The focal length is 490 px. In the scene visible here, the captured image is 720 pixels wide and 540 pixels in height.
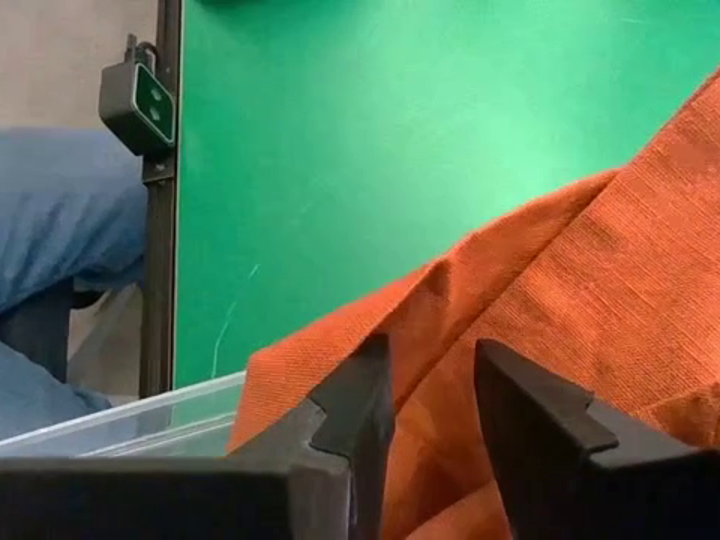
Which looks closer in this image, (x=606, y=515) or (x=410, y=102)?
(x=606, y=515)

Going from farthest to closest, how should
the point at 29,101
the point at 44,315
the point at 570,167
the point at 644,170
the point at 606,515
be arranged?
the point at 29,101 > the point at 44,315 > the point at 570,167 > the point at 644,170 > the point at 606,515

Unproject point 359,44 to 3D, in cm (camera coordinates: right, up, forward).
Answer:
(0.0, 17.5, 37.9)

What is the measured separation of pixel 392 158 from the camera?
333mm

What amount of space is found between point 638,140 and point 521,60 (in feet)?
0.33

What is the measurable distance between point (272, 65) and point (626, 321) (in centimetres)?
35.8

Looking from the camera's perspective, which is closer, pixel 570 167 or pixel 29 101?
pixel 570 167

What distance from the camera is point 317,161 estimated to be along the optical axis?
34.2cm

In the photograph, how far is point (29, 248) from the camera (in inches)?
30.29

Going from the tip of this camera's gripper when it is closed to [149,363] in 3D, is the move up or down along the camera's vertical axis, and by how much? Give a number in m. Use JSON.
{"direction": "down", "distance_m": 0.037}

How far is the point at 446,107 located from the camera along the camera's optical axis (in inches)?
13.46

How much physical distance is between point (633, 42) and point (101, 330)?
120.2 centimetres

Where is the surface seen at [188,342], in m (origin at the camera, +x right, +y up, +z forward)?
(-0.104, -0.045, 0.304)

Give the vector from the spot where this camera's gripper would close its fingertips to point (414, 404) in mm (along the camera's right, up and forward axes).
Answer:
(-5, -12, 6)

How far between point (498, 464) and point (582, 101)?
1.015 feet

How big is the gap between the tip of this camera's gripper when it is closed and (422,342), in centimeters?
0.5

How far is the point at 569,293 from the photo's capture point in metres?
0.10

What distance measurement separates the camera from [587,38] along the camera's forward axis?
13.56 inches

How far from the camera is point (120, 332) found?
122.4cm

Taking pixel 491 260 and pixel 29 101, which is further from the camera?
pixel 29 101

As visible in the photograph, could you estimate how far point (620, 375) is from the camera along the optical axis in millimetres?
94

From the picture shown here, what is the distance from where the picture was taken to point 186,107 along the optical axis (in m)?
0.38

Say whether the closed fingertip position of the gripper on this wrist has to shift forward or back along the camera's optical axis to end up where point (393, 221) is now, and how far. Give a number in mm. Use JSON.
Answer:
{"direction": "forward", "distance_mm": 206}

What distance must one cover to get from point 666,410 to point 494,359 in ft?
0.11

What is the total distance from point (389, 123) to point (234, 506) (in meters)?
0.33

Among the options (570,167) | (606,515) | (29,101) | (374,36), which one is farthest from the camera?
(29,101)

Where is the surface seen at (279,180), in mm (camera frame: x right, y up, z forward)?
(-55, 61, 341)
